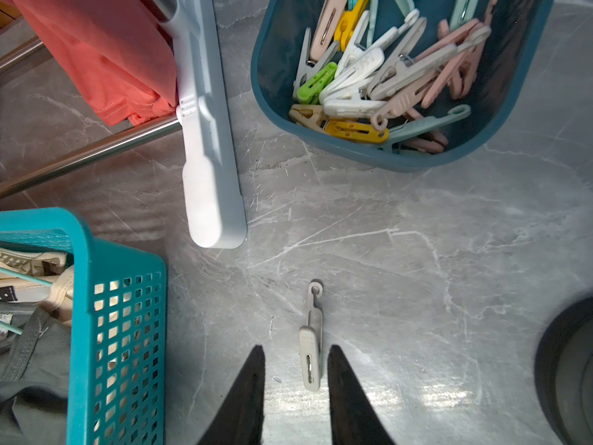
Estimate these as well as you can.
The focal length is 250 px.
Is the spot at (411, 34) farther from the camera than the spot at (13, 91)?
no

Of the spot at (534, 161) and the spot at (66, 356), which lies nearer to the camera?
the spot at (534, 161)

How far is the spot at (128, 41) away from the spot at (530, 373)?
about 0.333 m

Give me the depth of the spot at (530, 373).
about 0.175 m

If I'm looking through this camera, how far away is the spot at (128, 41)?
about 0.151 m

